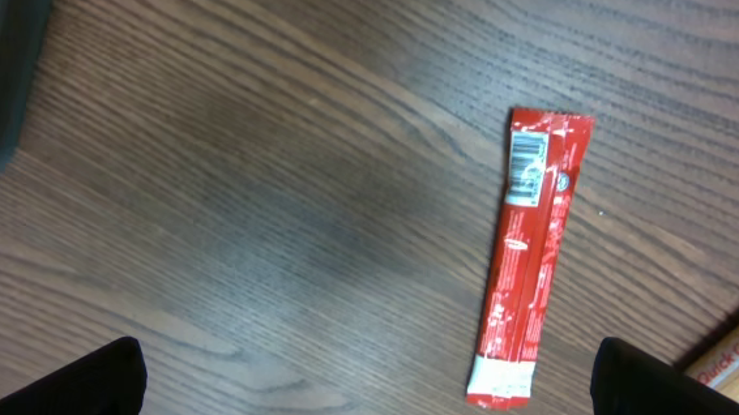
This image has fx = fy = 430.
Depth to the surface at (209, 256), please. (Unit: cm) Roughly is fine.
22 cm
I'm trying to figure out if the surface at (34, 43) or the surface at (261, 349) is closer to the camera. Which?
the surface at (34, 43)
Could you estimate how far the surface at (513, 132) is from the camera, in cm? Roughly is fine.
19 cm
